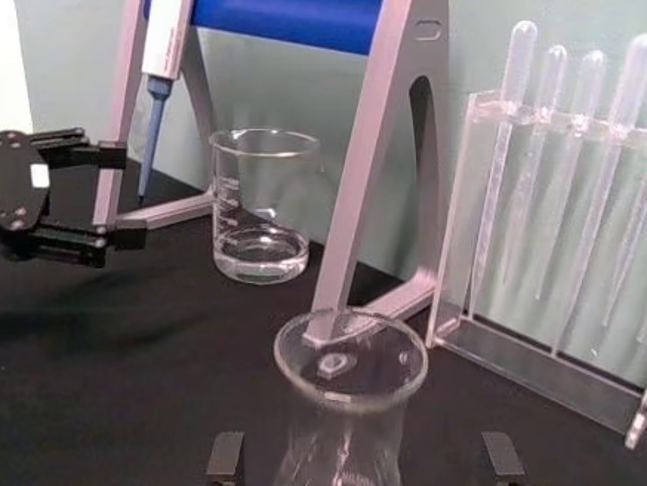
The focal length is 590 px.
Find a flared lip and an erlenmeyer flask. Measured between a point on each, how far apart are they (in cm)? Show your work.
Flared lip: at (298, 138), depth ≈ 51.4 cm
Erlenmeyer flask: at (354, 424), depth ≈ 15.6 cm
Difference in the image plane ≈ 15.9 cm
Depth difference = 51.4 - 15.6 = 35.8 cm
Distance = √(difference in the image plane² + depth difference²) = √(15.9² + 35.8²) = 39.2 cm
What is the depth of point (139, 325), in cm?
42.9
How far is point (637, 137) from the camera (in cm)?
31.9
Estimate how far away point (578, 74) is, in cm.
33.3
